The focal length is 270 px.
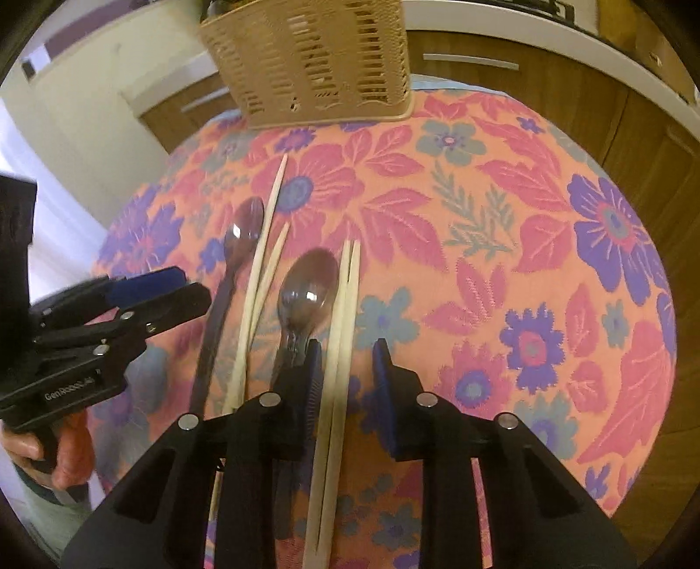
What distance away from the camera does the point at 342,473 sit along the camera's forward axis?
105mm

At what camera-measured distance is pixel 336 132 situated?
21.6cm

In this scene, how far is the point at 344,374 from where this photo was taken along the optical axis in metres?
0.124

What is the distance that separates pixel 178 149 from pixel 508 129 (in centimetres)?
40.9

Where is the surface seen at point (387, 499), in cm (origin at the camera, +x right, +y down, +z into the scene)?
(1.8, 10.0, 9.5)

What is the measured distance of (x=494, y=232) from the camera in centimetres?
14.3

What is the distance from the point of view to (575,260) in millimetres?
123

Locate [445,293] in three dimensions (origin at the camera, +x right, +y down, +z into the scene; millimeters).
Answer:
(50, 5, 133)

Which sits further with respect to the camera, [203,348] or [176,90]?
[176,90]

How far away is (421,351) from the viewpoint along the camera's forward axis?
4.87 inches

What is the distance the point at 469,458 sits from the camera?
52 millimetres

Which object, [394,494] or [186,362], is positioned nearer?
[394,494]

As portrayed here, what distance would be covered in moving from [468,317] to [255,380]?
117 mm

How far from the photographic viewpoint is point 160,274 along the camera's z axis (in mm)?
146

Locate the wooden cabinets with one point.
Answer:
(547, 88)

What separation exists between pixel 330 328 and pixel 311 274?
0.034m

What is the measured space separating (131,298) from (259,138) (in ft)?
0.662

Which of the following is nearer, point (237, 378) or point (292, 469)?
point (292, 469)
